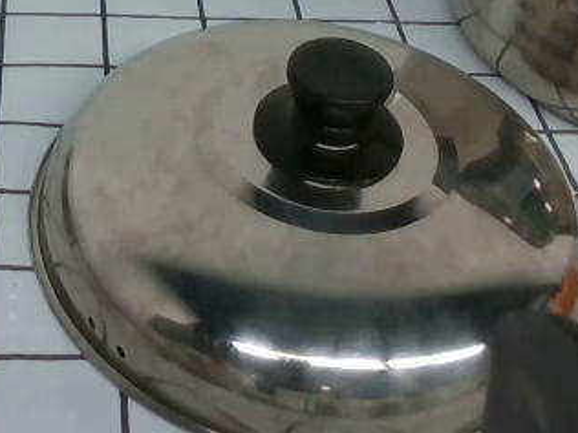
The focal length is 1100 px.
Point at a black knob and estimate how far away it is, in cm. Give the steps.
Pixel: (341, 79)
Edges: (289, 83), (392, 83)
Apparent size = 392 - 289 = 103 px
True size ≈ 3.5 cm
Distance from the camera = focal length · true size / apparent size = 1100 · 3.5 / 103 = 37.4 cm
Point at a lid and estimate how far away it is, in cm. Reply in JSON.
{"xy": [291, 220], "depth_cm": 36.3}
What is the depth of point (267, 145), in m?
0.388
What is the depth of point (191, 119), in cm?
40.7
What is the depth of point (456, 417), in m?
0.345
